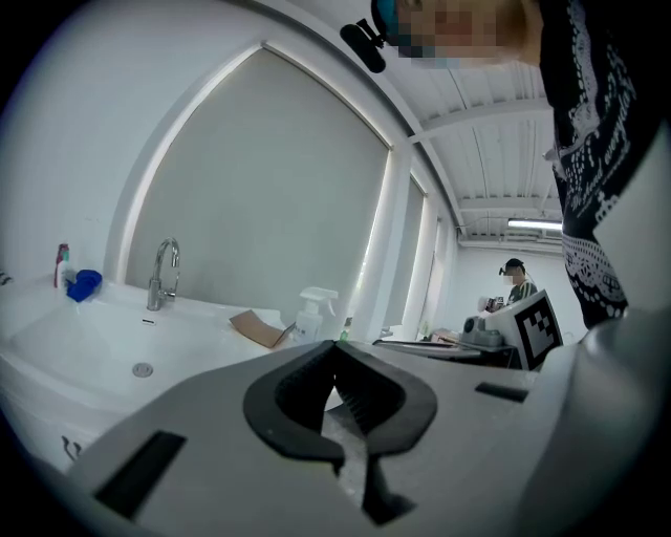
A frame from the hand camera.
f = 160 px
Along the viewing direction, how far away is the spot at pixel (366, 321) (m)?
~1.29 meters.
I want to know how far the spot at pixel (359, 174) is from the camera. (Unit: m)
~1.26 meters.
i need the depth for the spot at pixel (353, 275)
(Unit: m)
~1.35 meters.
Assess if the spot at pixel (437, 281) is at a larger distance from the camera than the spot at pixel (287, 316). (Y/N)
Y.
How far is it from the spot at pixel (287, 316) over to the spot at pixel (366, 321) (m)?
~0.67 meters.
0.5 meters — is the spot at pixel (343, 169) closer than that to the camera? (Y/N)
N.
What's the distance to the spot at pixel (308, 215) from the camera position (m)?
~1.00 meters.
